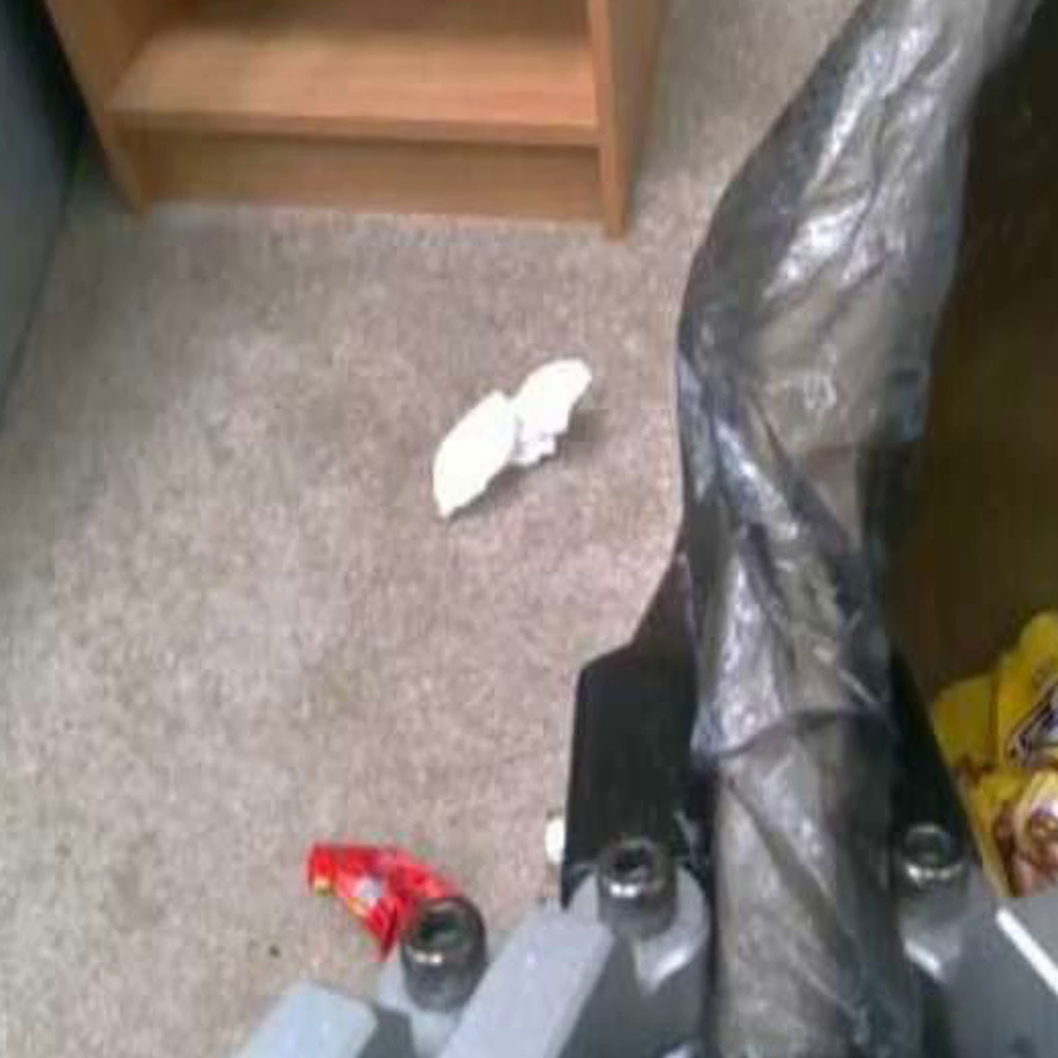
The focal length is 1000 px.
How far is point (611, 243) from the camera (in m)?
0.76
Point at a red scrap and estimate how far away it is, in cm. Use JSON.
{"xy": [379, 886], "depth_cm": 51.2}
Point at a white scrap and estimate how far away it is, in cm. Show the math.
Position in the image: (501, 432)
Endpoints: (434, 476), (591, 382)
Span in pixels = √((591 - 434)² + (476 - 382)²) = 183 px
Actual span ≈ 11.1 cm
Depth = focal length · actual span / span in pixels = 1000 · 11.1 / 183 = 60.7 cm
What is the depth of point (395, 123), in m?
0.74
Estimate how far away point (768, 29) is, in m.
0.89
